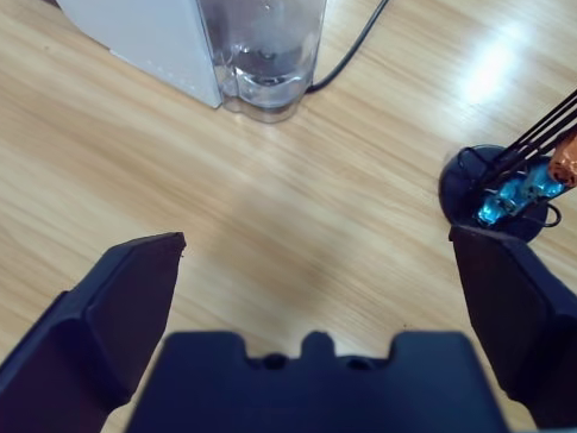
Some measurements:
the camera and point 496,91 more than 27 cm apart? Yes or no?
Yes
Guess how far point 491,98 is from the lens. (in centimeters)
38.5 cm, roughly.
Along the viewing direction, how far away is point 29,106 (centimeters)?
36.4 cm.
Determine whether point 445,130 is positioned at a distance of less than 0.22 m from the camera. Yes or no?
No
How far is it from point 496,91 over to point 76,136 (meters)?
Looks like 0.433 m.
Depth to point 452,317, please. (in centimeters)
Looks like 30.8 cm.
